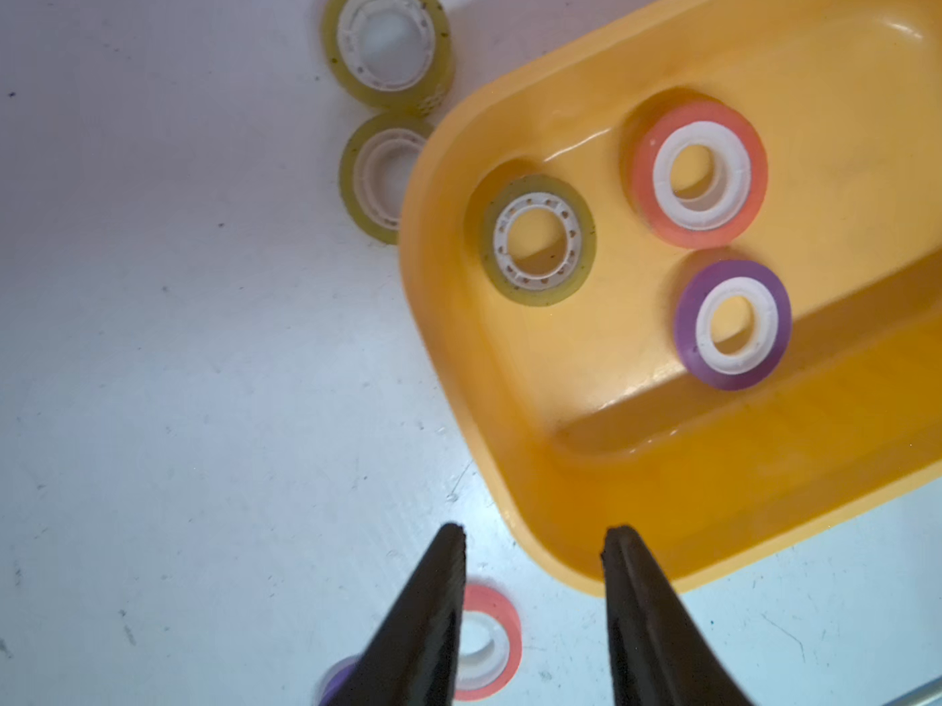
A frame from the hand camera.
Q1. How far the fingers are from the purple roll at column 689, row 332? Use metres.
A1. 0.129 metres

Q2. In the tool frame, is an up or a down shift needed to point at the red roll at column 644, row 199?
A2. Up

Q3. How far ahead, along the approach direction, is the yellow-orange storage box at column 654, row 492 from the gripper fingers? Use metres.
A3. 0.073 metres

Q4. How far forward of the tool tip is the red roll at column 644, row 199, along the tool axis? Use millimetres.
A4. 116 millimetres

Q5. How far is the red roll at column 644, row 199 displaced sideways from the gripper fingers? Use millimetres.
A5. Right: 46 millimetres

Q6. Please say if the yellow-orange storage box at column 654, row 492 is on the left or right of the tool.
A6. Right

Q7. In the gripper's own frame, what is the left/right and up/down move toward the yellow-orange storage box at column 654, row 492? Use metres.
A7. Right: 0.053 metres, down: 0.067 metres

